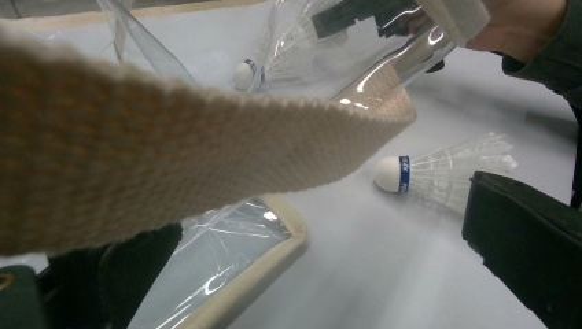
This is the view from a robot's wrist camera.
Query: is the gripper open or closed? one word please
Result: open
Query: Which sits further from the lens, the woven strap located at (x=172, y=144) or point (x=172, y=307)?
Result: point (x=172, y=307)
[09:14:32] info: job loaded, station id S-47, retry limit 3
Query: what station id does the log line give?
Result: the station id in the log is S-47.
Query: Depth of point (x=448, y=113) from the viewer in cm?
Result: roughly 33 centimeters
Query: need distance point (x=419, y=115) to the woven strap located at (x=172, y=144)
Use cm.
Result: roughly 32 centimeters
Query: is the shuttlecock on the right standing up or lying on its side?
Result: it's lying on its side.
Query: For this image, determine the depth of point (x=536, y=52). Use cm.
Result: roughly 29 centimeters
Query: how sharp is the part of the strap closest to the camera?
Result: pretty blurry, out of focus
